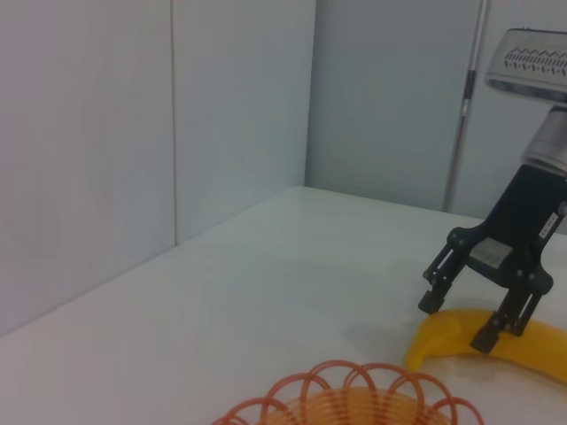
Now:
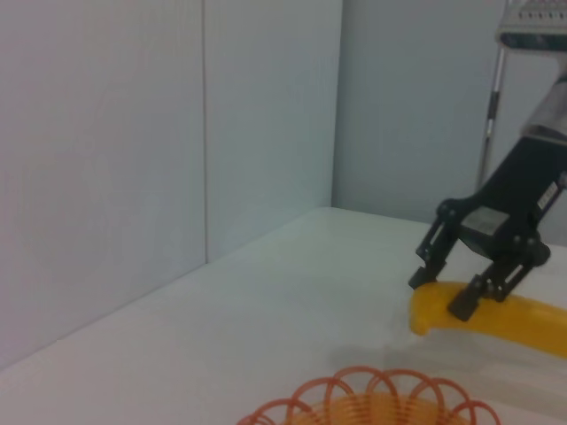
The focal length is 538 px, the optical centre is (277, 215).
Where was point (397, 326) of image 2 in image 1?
[372, 312]
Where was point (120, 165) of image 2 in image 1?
[82, 143]
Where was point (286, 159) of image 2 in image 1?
[260, 138]
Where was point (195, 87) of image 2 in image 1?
[164, 60]
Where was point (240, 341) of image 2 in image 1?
[211, 329]
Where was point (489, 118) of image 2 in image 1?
[465, 98]
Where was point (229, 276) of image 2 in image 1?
[200, 260]
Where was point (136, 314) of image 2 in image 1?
[102, 301]
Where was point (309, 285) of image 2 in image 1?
[283, 269]
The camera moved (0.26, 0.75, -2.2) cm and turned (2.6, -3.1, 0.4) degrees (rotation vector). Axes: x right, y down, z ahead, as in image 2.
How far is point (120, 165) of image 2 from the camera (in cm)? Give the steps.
In image 1: (82, 143)
Lens distortion: small
Corrected for the turn = (82, 143) rotated by (-2.6, 3.1, -0.4) degrees = (115, 170)
Disparity in x = 115 − 120 = -5 px, too small to triangulate
Depth by eye ≈ 50.3 cm
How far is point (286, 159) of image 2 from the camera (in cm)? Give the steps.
In image 1: (260, 138)
Lens distortion: small
Corrected for the turn = (260, 138) rotated by (-2.6, 3.1, -0.4) degrees = (289, 163)
Disparity in y = 163 − 159 = 4 px, too small to triangulate
Depth by eye ≈ 79.3 cm
